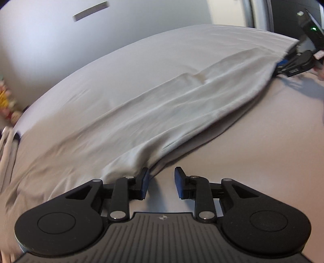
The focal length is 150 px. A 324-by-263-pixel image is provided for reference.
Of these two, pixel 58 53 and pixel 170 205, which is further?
pixel 58 53

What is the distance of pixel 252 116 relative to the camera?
0.604ft

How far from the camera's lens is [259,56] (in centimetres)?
31.3

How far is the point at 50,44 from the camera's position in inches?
45.29

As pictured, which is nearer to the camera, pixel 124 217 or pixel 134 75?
pixel 124 217

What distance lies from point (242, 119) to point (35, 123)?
620 millimetres

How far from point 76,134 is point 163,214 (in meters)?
0.269

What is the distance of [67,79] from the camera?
73.2cm

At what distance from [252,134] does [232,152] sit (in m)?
0.040

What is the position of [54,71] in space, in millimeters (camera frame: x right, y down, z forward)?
(-1285, -772, 1352)

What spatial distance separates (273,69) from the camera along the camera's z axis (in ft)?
0.815

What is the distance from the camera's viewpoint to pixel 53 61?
1.284 meters

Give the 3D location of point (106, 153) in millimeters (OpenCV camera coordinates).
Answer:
(-82, 26, 210)

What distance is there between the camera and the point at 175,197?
0.139 metres

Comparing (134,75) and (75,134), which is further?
(134,75)

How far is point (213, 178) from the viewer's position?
0.142 m

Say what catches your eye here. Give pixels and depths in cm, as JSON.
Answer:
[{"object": "bed", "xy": [273, 142], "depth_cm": 14.7}]

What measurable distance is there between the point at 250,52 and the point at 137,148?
16.87 inches
